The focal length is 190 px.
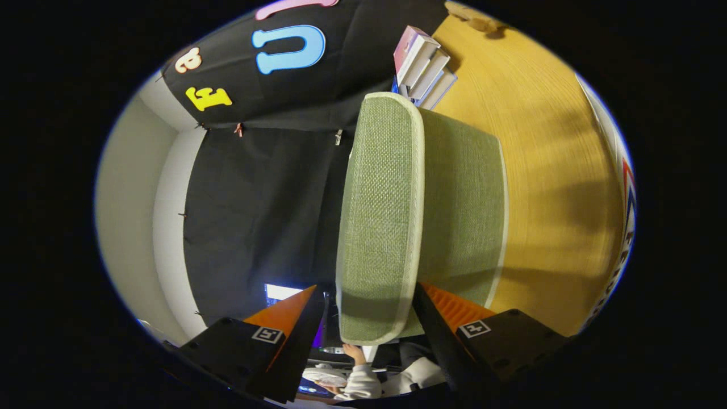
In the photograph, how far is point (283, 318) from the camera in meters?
0.087

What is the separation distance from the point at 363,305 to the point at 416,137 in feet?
0.475

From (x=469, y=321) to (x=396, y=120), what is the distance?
0.531 feet

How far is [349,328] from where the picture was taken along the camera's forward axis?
12.1 cm

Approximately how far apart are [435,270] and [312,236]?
0.945 m

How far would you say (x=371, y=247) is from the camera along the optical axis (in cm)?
12.2

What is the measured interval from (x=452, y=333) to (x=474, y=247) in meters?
0.119

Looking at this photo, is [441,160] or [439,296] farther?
[441,160]

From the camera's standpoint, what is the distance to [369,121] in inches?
4.85

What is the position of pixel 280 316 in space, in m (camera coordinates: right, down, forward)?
(-0.054, 0.074, 0.089)

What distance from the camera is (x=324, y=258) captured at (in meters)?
1.023

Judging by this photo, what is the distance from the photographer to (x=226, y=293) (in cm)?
91.7

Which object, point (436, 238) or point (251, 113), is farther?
point (251, 113)

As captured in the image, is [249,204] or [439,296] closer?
[439,296]

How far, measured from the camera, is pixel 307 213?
1.012 metres

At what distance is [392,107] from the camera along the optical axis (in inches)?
4.80

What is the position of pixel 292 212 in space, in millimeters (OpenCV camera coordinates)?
(-432, 6, 1007)

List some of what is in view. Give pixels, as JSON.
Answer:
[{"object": "wooden worktop", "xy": [556, 187]}, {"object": "shoe", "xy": [324, 376]}]
